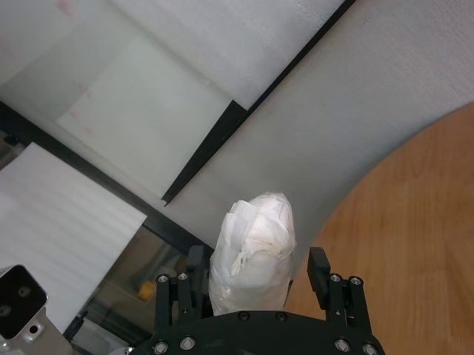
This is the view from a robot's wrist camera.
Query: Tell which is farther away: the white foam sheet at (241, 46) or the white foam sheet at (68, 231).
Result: The white foam sheet at (68, 231)
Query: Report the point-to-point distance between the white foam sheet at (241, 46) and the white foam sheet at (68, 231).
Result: 76.8 inches
